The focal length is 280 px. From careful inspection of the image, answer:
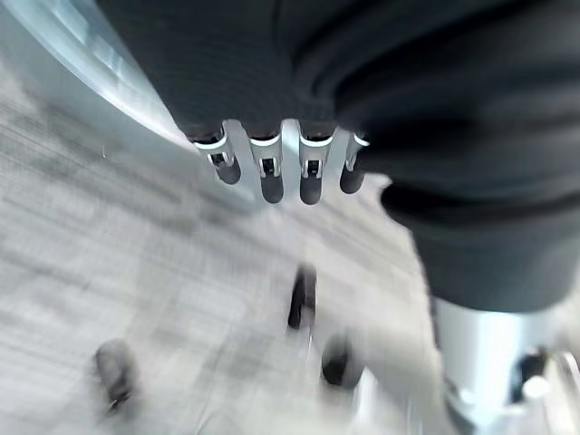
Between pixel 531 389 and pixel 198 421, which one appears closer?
pixel 531 389

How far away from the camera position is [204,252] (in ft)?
2.209

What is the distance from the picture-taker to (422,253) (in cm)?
11.7

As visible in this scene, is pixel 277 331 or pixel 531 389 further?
pixel 277 331

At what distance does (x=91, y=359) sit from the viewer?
566 mm

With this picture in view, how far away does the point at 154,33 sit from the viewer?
0.177 feet

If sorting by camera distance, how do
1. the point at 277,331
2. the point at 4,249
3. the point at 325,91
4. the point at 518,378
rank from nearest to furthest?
the point at 325,91 → the point at 518,378 → the point at 4,249 → the point at 277,331

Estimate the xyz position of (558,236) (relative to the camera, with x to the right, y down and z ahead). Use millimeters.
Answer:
(76, 1, 82)

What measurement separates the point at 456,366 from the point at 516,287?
92mm

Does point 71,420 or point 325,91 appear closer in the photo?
point 325,91

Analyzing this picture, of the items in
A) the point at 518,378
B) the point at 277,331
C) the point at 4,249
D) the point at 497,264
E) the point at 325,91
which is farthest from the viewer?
the point at 277,331

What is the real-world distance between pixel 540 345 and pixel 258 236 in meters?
0.629

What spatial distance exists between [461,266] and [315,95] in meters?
0.089

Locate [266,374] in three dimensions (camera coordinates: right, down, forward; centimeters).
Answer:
(-7.2, 34.9, 70.4)

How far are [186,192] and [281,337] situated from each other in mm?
432

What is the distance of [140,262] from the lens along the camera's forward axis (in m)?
0.616

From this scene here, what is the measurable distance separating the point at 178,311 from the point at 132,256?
0.157 meters

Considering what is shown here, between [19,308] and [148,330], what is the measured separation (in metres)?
0.228

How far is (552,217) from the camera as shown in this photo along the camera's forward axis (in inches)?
2.95

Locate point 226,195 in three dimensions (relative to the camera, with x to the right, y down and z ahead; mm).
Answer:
(-175, -98, 709)

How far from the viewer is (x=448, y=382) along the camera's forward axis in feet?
0.643

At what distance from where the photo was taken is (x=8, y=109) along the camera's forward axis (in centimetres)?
53.6

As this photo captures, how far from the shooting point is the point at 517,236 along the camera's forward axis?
0.073 m
